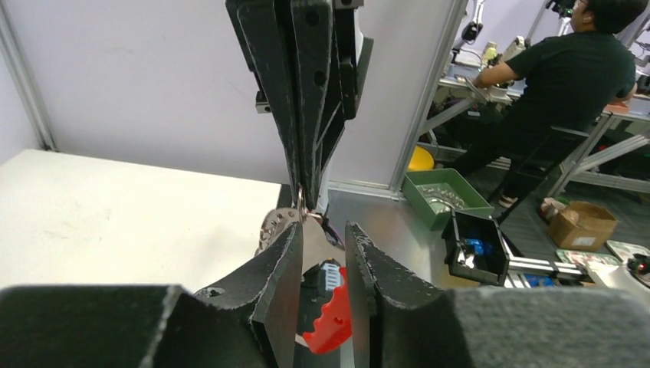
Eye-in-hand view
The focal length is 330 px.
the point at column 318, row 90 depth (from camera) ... 20.1 cm
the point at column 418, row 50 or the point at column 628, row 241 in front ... the point at column 418, row 50
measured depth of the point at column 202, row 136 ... 93.0 cm
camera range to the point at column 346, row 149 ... 93.9 cm
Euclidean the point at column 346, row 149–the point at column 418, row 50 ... 31.5 cm
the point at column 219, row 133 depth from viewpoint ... 92.5 cm
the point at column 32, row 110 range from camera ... 87.2 cm
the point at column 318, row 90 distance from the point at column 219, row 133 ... 78.9 cm
